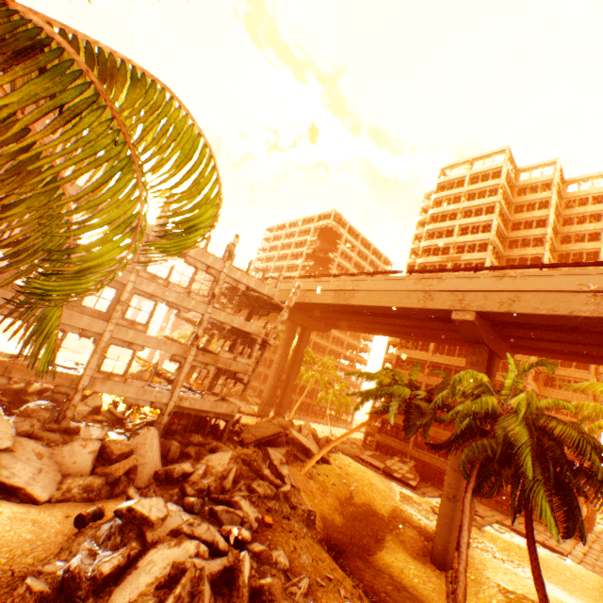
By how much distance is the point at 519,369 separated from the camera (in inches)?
557

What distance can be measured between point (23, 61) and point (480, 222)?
164 feet

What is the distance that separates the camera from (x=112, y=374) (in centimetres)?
1703

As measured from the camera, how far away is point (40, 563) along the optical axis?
363 inches

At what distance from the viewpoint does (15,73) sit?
212cm

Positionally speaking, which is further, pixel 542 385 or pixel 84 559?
pixel 542 385

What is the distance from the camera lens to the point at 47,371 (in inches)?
167

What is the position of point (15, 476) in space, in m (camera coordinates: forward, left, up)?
(11.58, 10.98, -6.71)

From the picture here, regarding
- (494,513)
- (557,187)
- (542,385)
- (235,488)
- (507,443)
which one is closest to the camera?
(507,443)

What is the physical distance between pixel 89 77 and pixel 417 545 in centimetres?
3046

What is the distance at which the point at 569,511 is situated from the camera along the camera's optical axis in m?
12.2

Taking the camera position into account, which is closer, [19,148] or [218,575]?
[19,148]

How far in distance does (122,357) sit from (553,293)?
83443mm

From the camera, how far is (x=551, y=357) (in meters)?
26.8

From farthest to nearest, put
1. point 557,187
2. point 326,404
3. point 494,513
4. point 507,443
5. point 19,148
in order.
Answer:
point 326,404 → point 557,187 → point 494,513 → point 507,443 → point 19,148

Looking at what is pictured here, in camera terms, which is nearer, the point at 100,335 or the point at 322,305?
the point at 100,335

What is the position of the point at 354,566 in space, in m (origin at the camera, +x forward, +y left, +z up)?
(17.25, -3.05, -15.17)

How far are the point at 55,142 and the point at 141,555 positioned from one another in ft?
40.8

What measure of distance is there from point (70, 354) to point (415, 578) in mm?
69318

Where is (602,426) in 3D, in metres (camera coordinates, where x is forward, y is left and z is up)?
(21.02, -20.98, -8.70)

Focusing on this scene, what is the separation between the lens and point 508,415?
14.2 meters

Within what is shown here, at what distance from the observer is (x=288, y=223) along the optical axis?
246ft

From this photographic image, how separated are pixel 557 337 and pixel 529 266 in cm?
618
